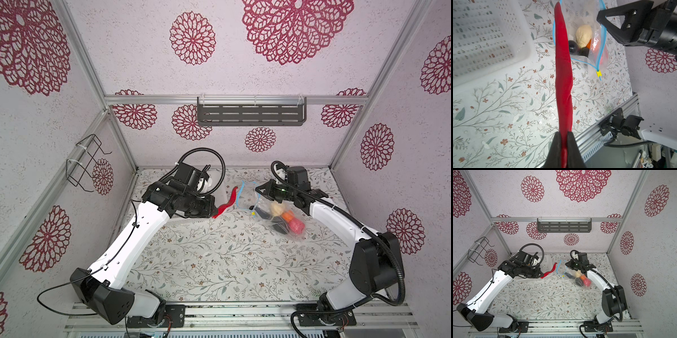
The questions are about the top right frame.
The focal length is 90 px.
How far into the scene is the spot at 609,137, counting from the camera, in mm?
Roughly 535 millimetres from the viewpoint.
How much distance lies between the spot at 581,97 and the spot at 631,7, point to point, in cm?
Estimated: 33.3 centimetres.
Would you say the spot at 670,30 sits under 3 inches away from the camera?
no
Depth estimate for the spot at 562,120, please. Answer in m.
It's roughly 0.096 metres from the lens.
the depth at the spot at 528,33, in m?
I'd estimate 0.232 metres.
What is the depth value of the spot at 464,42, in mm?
That's 248 millimetres.
